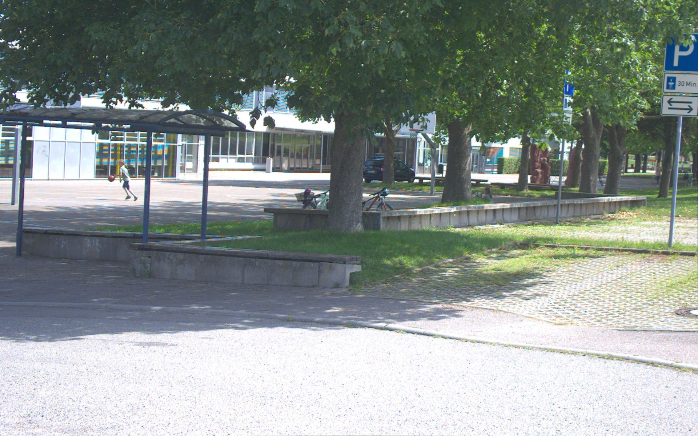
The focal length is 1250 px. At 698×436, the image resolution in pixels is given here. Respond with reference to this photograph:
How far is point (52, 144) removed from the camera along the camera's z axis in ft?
196

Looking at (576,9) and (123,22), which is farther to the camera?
(123,22)

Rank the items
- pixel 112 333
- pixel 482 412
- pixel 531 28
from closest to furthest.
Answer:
1. pixel 482 412
2. pixel 112 333
3. pixel 531 28

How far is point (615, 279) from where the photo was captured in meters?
16.7

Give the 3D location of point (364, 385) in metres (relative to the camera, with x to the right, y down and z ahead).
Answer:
(0.14, 1.33, 9.71)

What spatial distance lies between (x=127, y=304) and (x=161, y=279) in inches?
99.2

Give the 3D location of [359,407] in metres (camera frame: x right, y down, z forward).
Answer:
(0.09, 1.34, 8.67)

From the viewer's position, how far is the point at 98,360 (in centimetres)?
1092

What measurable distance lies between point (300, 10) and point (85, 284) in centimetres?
575

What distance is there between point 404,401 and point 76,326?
5532 millimetres

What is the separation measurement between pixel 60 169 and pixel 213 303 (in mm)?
46848

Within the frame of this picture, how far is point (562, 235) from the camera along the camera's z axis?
23.4 meters

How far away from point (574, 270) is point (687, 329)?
4.71 m

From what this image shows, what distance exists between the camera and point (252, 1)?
14.6 metres

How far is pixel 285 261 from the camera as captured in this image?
16611 millimetres

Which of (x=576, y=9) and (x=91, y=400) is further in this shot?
(x=576, y=9)

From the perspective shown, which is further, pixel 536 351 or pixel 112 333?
pixel 112 333

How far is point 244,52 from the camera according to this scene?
14.7 metres

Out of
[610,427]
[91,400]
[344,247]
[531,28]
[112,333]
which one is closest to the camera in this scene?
[610,427]

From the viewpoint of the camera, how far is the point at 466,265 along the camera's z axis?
721 inches

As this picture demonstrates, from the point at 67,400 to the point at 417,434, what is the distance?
9.18 feet

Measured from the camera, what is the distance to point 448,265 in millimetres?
17922

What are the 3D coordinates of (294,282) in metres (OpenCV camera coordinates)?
(-0.69, 0.90, 16.49)
